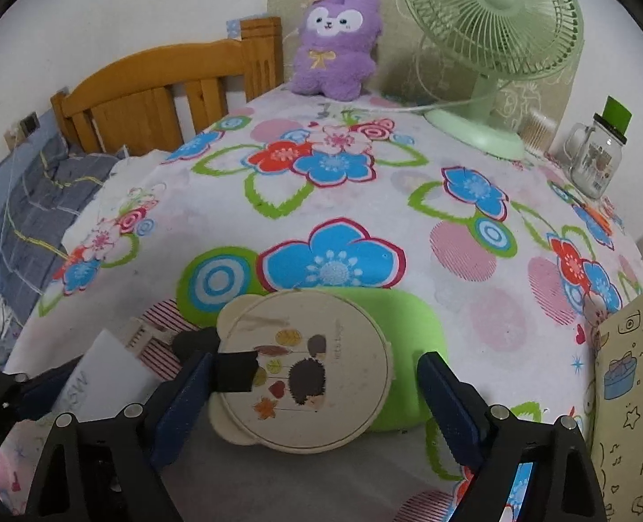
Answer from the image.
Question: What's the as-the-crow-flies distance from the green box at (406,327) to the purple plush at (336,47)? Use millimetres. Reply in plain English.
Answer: I'd say 400mm.

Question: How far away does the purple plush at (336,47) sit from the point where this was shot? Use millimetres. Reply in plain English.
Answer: 316mm or so.

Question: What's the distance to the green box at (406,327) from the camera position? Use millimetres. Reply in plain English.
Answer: About 128mm.

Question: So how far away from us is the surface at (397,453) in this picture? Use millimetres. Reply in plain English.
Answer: About 94mm.

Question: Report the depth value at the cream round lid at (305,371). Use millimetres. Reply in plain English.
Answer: 102mm, roughly.

